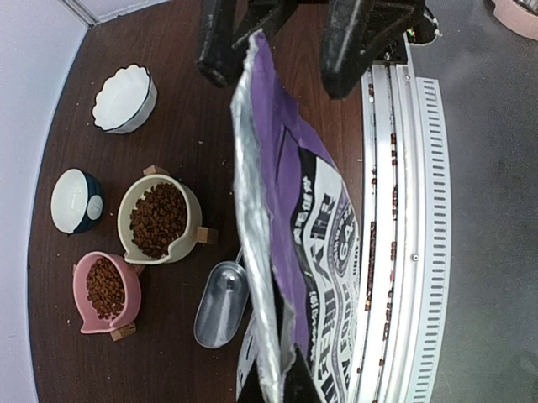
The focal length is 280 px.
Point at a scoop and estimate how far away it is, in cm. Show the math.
Position in the image: (224, 297)
Edge pixels: (203, 292), (245, 305)
Apparent size = √((245 − 203)² + (305 − 292)²) = 44 px
True size ≈ 6.1 cm
Distance = focal length × true size ÷ apparent size = 280 × 6.1 ÷ 44 = 38.8 cm
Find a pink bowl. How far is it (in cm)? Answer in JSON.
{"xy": [94, 325], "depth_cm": 36.2}
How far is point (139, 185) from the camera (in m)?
0.38
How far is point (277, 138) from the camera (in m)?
0.10
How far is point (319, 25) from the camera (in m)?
0.43
